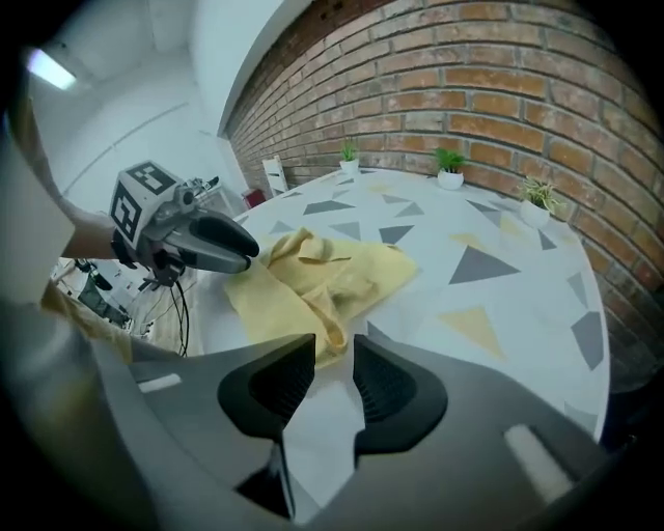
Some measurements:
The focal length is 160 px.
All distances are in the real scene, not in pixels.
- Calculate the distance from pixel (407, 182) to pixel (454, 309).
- around 37.1 cm
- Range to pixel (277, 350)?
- around 7.7 cm
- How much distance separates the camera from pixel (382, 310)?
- around 14.2 cm
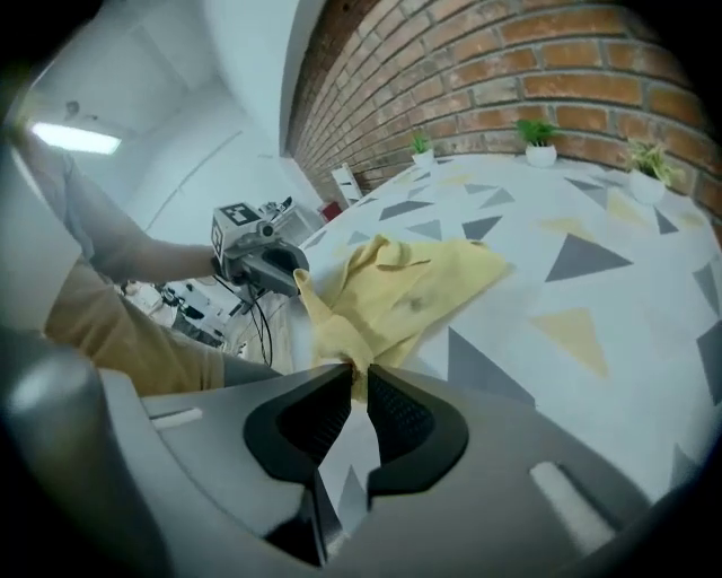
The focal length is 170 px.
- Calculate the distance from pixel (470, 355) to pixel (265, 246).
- around 29.6 cm
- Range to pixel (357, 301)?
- around 19.3 cm
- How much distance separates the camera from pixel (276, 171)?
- around 210.6 cm
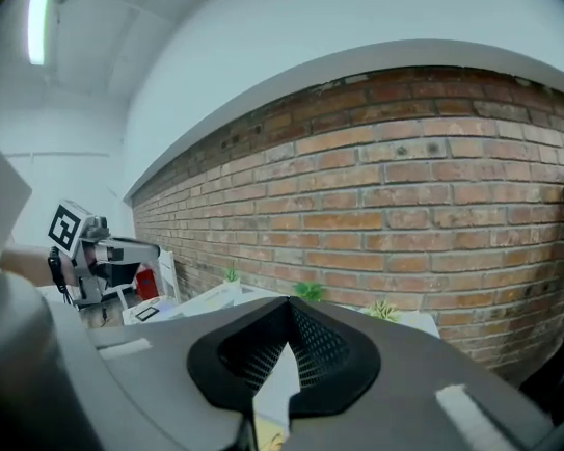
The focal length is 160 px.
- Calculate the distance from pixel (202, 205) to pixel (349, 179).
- around 70.5 cm
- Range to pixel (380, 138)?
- around 33.3 cm
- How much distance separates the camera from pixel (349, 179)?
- around 39.4 cm
